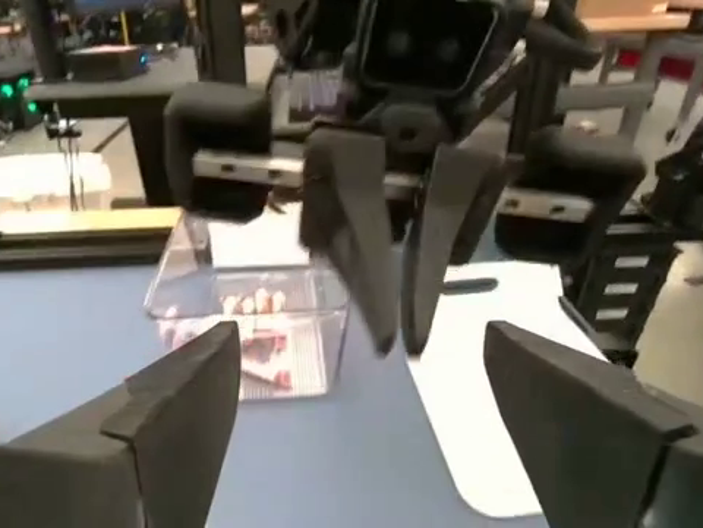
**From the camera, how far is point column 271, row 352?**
It's roughly 364 mm from the lens.

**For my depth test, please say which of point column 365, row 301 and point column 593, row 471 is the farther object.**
Looks like point column 365, row 301.

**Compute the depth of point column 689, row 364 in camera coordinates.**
Approximately 1684 mm.

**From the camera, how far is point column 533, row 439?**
Approximately 88 mm.

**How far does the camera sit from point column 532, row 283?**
About 443 mm.

